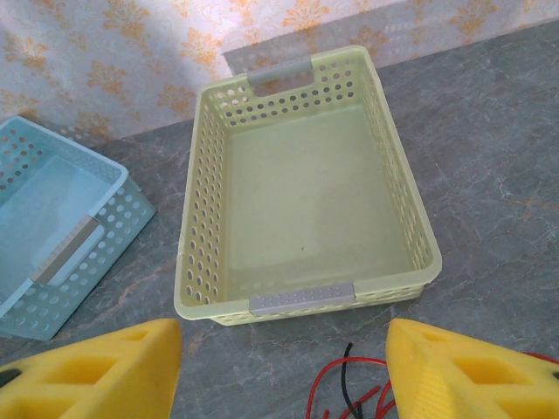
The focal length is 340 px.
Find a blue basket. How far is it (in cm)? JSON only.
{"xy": [74, 209], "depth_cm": 48.2}
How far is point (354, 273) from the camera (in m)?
0.335
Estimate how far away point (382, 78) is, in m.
0.477
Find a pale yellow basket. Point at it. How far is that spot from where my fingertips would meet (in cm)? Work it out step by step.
Where the fingertips would meet: pixel (284, 335), depth ≈ 9.3 cm
Pale yellow basket: pixel (306, 222), depth ≈ 37.9 cm
Forward = object depth − fingertip depth = 37.9 − 9.3 = 28.6 cm
Right of the fingertips ≈ 2.5 cm
Down from the fingertips ≈ -1.8 cm
Distance = √(forward² + right² + down²) = √(28.6² + 2.5² + (-1.8)²) = 28.8 cm
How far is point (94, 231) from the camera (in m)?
0.414
